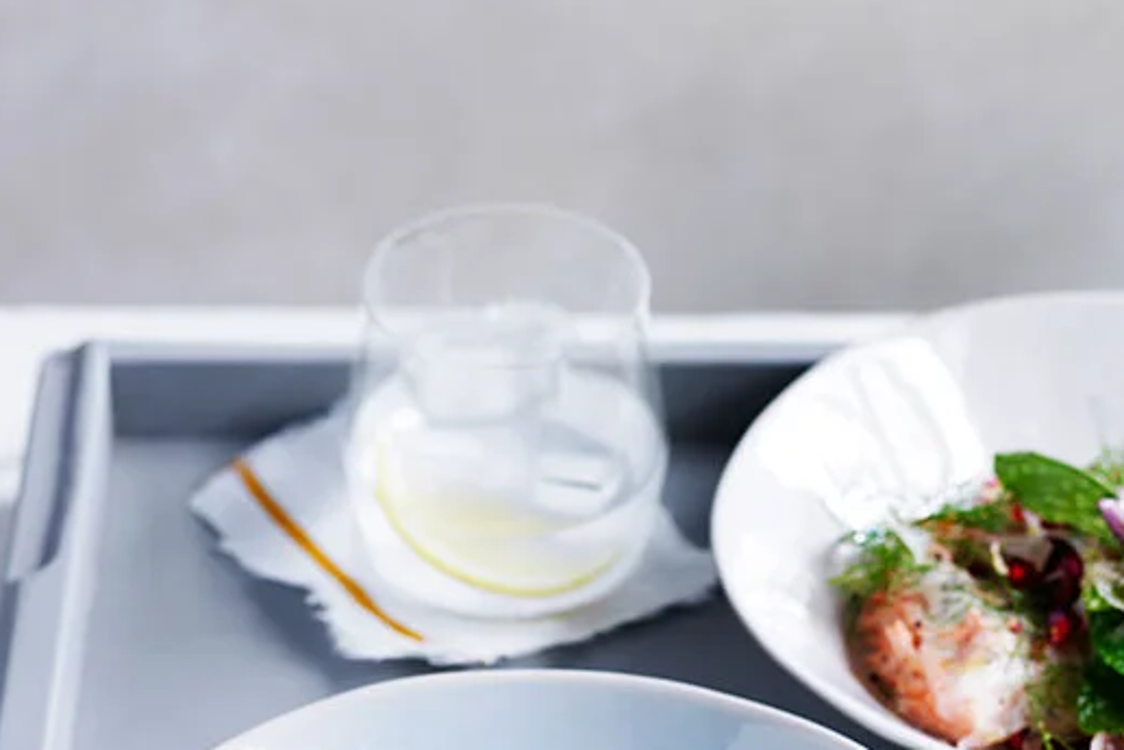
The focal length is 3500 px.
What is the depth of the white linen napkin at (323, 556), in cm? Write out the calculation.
Edges: (246, 450), (697, 603)
Physical span ≈ 14.8 cm
Span in the image = √((697 - 246)² + (603 - 450)²) = 476 px
Distance = focal length × physical span / span in the image = 3500 × 14.8 / 476 = 108.8 cm
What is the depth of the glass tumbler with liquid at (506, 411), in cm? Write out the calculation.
Edges: (506, 206), (506, 616)
Physical span ≈ 12.8 cm
Span in the image = 616 - 206 = 410 px
Distance = focal length × physical span / span in the image = 3500 × 12.8 / 410 = 109.3 cm
